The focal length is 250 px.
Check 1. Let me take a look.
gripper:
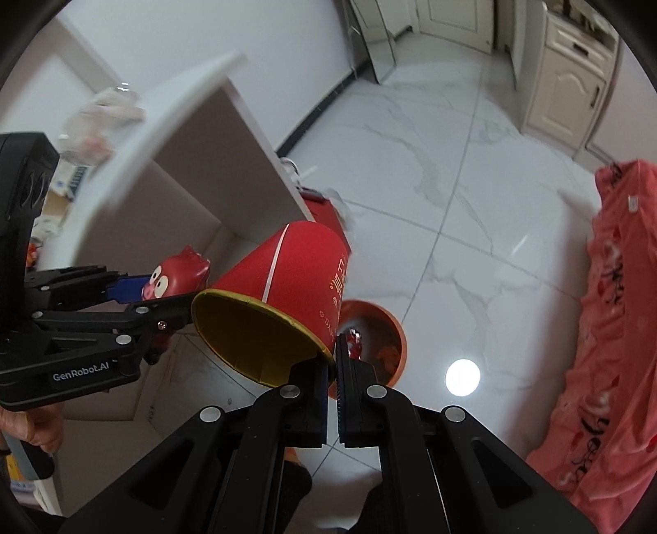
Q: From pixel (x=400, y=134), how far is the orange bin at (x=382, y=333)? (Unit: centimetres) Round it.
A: ~90 centimetres.
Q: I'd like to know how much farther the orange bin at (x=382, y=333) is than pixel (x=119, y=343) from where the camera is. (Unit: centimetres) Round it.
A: ~62 centimetres.
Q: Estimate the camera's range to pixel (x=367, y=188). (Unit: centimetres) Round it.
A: ~94 centimetres.
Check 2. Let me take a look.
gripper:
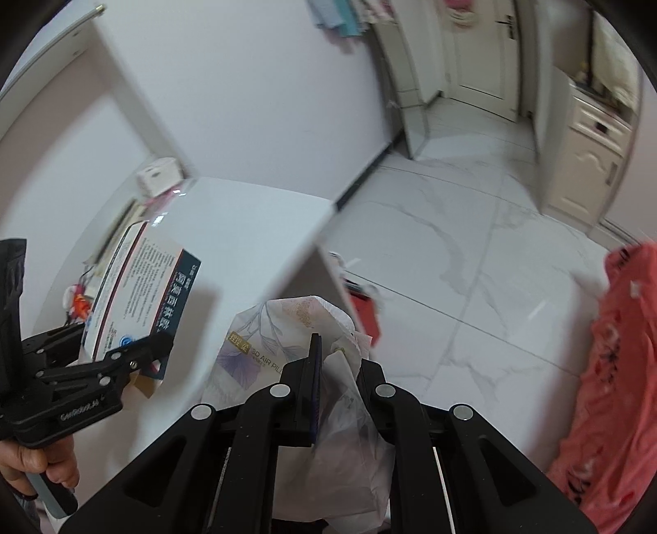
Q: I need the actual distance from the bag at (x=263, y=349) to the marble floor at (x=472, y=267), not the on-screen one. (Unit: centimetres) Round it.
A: ~106 centimetres.
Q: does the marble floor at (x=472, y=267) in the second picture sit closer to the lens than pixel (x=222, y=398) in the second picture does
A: No.
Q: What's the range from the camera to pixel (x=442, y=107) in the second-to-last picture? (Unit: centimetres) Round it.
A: ~101 centimetres.
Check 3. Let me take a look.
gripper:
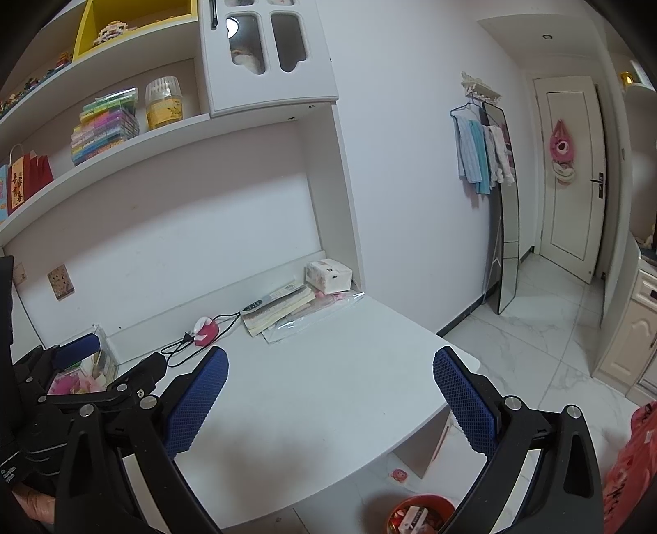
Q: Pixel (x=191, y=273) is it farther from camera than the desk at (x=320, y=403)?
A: Yes.
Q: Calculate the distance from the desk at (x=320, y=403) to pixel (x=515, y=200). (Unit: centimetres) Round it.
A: ~177 centimetres.
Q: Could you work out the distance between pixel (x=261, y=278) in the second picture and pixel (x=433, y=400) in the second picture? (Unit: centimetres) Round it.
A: ~77 centimetres.
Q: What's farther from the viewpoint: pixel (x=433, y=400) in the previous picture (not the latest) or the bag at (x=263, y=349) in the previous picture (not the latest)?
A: Pixel (x=433, y=400) in the previous picture (not the latest).
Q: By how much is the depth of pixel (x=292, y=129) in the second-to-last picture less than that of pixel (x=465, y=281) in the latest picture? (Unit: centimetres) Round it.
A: 54 centimetres.
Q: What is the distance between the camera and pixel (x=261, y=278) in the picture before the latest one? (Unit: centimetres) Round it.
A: ~27 centimetres.
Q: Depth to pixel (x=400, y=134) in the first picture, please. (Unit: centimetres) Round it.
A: ~100 centimetres.
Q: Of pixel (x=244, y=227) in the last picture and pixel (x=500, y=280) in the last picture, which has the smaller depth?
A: Pixel (x=244, y=227) in the last picture.
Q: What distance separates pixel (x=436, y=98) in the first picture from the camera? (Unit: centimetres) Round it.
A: ~105 centimetres.
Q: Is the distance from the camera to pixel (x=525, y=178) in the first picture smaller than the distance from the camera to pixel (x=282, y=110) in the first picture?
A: Yes.
